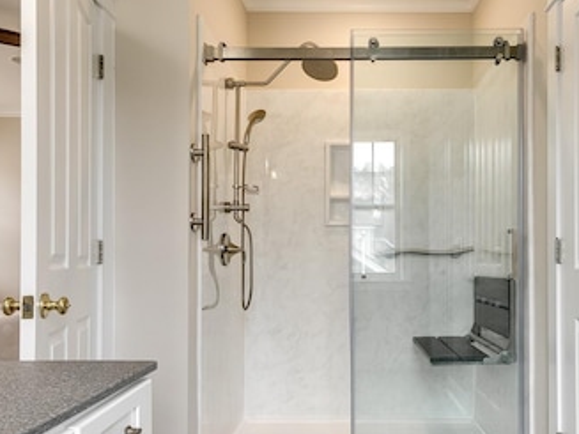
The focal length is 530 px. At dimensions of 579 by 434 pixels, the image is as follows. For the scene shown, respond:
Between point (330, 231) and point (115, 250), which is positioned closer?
point (115, 250)

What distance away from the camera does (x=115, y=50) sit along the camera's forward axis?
8.13 ft

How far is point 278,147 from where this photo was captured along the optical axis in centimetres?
369

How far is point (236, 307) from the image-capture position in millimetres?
3412

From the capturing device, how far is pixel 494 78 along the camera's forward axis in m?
2.65

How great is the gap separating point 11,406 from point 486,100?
2525 millimetres

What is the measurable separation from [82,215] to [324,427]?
2.13 m

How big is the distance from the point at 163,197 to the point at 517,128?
1.70 m

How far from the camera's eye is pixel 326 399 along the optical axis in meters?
3.50

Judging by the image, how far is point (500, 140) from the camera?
2.65 metres

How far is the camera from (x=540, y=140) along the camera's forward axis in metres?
2.28

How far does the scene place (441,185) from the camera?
284cm

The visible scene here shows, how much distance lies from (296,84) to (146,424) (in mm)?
2881

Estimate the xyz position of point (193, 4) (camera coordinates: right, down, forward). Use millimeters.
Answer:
(-409, -943, 2539)

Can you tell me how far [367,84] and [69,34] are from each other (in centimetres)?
144

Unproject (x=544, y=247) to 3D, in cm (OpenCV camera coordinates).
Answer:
(112, 13, 218)

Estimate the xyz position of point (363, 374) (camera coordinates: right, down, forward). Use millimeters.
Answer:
(407, 854, 2763)

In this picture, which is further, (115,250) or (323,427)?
(323,427)

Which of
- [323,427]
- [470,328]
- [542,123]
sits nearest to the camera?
[542,123]

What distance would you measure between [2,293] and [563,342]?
4227 mm

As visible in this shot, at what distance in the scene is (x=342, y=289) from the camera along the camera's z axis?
3.59 meters

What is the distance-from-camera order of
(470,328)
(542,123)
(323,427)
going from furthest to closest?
(323,427)
(470,328)
(542,123)
